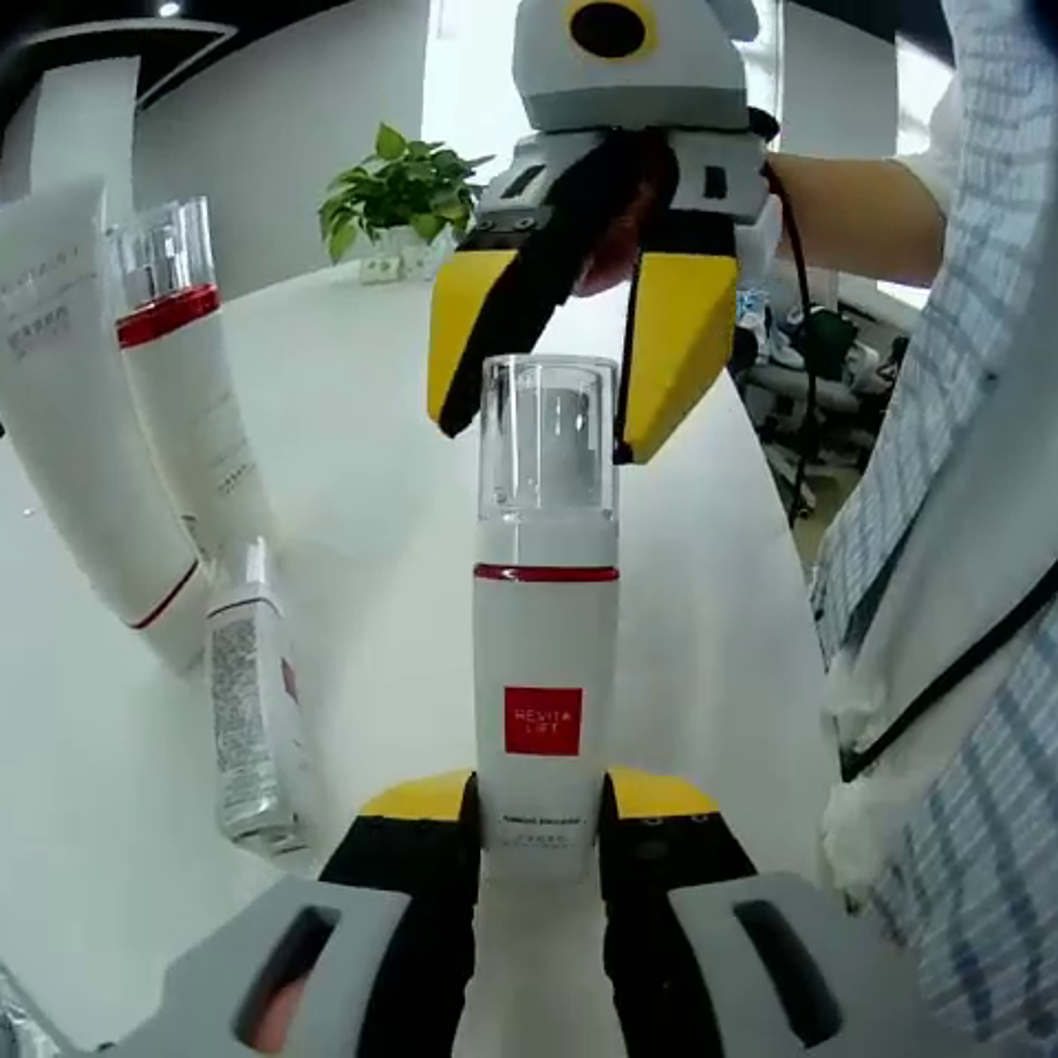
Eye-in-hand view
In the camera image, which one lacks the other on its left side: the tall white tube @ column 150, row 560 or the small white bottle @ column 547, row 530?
the tall white tube
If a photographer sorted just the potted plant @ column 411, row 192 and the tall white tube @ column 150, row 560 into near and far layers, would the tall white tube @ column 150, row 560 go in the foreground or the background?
the foreground
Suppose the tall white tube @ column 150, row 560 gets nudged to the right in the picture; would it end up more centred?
yes
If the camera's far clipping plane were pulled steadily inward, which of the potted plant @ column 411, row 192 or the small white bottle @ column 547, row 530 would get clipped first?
the potted plant
